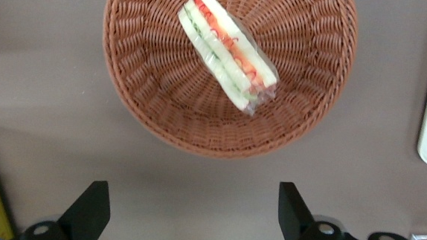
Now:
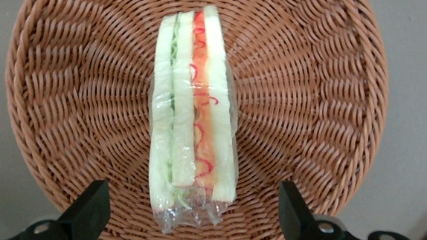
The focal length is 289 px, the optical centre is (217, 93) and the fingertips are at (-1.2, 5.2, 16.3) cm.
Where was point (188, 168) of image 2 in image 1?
[244, 80]
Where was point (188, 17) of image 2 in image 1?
[191, 3]
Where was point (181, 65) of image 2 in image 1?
[206, 33]
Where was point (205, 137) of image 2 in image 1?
[243, 60]
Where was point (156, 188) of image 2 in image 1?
[235, 99]
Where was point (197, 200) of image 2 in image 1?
[258, 91]
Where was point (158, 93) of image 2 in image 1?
[205, 55]
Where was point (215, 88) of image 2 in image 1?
[231, 32]
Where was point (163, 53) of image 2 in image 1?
[192, 34]
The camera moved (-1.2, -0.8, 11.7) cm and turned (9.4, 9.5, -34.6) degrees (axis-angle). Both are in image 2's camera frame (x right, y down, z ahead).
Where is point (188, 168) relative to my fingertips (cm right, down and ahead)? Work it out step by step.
In image 1: (244, 80)
Lens distortion: small
With the camera's turn undone = (244, 80) rotated by (-9.4, -9.5, 34.6) degrees = (187, 128)
Disparity in y = 128 − 168 = -40 px
Pixels from centre = 128 − 93 = 35 px
Depth = (focal length × move down − pixels from centre × move ahead) / disparity = (289 × (-0.8) − 35 × 11.7) / (-40) = (-231.2 − 409.5) / (-40) = -640.7 / (-40) = 16.0 cm
Right of the camera = (x − centre x) × depth / focal length = (188 − 217) × 16.0 / 289 = -1.6 cm
Down from the camera = (y − centre y) × depth / focal length = (168 − 93) × 16.0 / 289 = 4.2 cm
Offset = (right, down, depth) − fingertips = (-1.6, 4.2, 16.0) − (-1.2, 5.2, 16.3) = (-0.4, -1.0, -0.3) cm
Between the fingers? maybe
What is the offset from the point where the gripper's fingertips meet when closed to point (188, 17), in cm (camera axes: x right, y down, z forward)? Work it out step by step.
In image 1: (191, 3)
Lens distortion: small
With the camera's turn undone = (191, 3) rotated by (-9.4, -9.5, 34.6) degrees = (188, 37)
Disparity in y = 37 − 17 = 20 px
Pixels from centre = 37 − 93 = -56 px
Depth = (focal length × move down − pixels from centre × move ahead) / disparity = (289 × (-0.8) − (-56) × 11.7) / 20 = (-231.2 − (-655.2)) / 20 = 424 / 20 = 21.2 cm
Right of the camera = (x − centre x) × depth / focal length = (188 − 217) × 21.2 / 289 = -2.1 cm
Down from the camera = (y − centre y) × depth / focal length = (17 − 93) × 21.2 / 289 = -5.6 cm
Offset = (right, down, depth) − fingertips = (-2.1, -5.6, 21.2) − (-1.2, 5.2, 16.3) = (-0.9, -10.8, 4.9) cm
Between the fingers? no
